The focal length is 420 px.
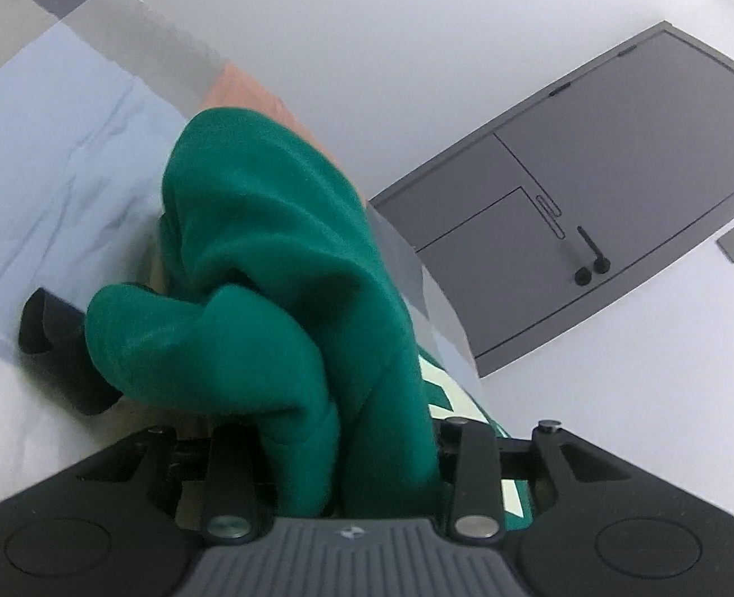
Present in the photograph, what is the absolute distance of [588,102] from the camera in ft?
4.27

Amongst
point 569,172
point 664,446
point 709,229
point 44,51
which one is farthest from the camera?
point 569,172

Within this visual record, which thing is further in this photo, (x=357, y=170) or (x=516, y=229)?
(x=357, y=170)

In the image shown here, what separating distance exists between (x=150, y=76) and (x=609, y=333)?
109.9 cm

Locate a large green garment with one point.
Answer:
(271, 288)

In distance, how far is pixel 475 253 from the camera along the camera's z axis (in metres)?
1.33

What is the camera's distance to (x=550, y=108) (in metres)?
1.40

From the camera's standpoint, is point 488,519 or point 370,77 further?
point 370,77

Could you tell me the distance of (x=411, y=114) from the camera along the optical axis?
1489 millimetres

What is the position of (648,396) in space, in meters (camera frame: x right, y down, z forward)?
(0.683, 0.232, 0.837)

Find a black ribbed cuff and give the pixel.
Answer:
[63, 356]

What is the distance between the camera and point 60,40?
8.53 inches

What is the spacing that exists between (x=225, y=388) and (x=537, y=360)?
3.635 feet

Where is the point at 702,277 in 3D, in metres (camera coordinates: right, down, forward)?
(0.890, -0.061, 0.854)

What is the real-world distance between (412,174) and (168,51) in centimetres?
141.9

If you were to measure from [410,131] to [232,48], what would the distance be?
0.74 metres

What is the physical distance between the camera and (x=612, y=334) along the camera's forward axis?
0.96 meters

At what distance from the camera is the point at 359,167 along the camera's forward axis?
162.4 centimetres

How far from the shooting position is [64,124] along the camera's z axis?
0.662 feet

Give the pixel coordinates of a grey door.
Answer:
(607, 188)
